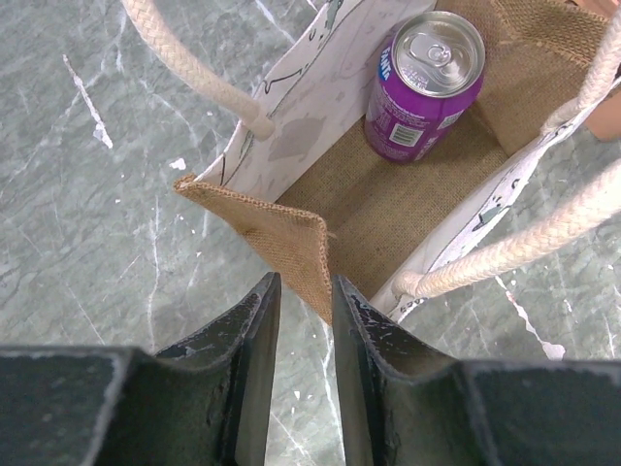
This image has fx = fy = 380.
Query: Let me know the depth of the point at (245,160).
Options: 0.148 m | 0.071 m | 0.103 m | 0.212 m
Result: 0.212 m
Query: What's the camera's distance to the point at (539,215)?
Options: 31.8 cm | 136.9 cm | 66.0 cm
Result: 31.8 cm
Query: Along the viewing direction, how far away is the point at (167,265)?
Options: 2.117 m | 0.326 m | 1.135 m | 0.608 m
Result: 0.326 m
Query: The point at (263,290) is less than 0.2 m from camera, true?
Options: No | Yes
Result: Yes
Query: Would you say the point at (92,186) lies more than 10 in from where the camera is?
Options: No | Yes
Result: Yes
